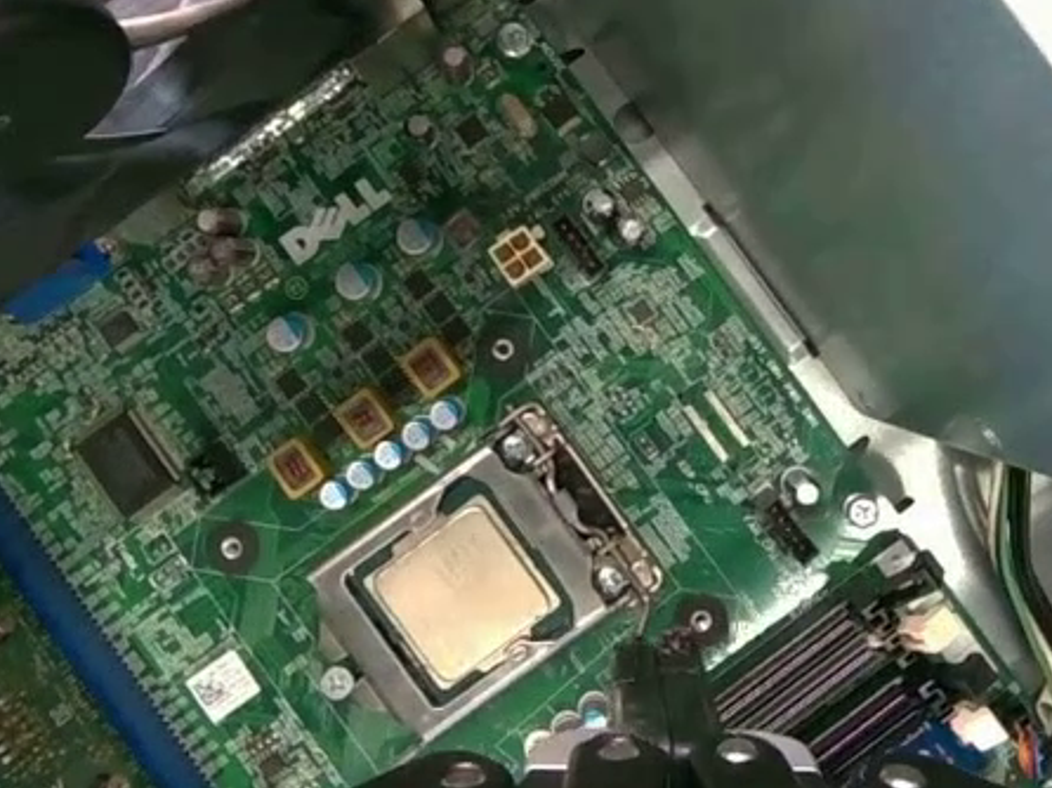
<question>In which direction, right or left, would the fan travel across the frame if it were taken away from the middle?</question>
<answer>left</answer>
<question>After a top-bottom mirror of this image, would the fan sit in the left or right half?</question>
<answer>left</answer>
